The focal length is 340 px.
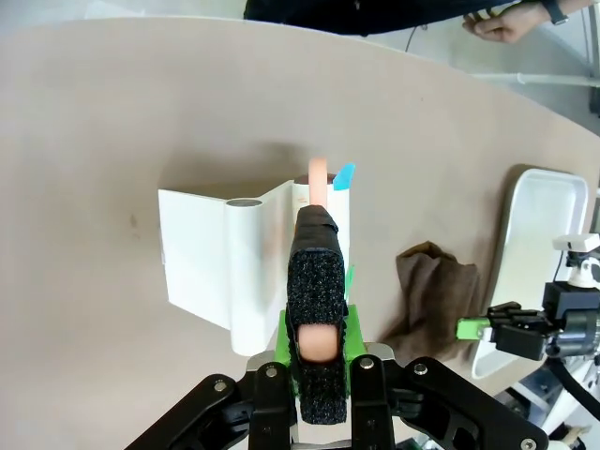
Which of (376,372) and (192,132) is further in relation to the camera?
(192,132)

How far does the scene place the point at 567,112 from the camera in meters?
1.923

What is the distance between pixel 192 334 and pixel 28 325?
0.170 meters

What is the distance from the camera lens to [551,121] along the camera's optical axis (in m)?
0.436

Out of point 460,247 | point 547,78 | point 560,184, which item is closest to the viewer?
point 460,247

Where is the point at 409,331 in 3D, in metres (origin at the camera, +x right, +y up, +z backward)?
(0.132, -0.115, -0.414)

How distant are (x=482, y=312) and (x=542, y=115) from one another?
33.4 centimetres

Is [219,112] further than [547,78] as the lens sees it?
No

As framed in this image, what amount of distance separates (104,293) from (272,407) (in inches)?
9.62

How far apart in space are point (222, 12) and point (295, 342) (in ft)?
3.802

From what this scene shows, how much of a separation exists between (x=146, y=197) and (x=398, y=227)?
260 millimetres

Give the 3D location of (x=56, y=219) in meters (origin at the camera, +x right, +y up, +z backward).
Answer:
(-0.208, 0.019, -0.228)

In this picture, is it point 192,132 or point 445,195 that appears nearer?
point 192,132

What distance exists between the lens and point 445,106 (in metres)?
0.342

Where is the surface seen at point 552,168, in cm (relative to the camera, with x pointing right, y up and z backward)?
(42.6, 12.9, -47.0)

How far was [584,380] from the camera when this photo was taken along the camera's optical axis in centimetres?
161.5

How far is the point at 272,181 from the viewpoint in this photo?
0.294 meters

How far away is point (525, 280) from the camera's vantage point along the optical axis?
52.7 centimetres

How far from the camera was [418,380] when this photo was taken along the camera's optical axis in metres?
0.100

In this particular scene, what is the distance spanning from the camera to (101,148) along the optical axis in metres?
0.229

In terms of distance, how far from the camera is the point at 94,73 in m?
0.206

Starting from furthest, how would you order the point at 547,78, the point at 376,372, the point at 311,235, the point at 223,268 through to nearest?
the point at 547,78 → the point at 223,268 → the point at 311,235 → the point at 376,372

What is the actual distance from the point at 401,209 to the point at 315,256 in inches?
10.42
